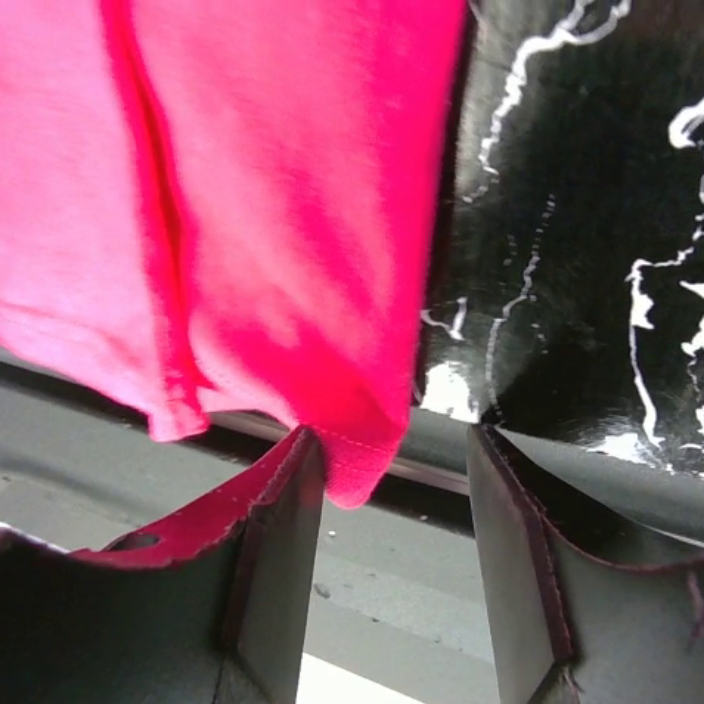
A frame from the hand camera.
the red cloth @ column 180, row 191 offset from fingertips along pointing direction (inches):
1.0
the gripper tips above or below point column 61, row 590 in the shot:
above
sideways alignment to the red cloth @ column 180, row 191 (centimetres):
left: 4.5
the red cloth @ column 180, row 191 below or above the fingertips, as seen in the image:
above
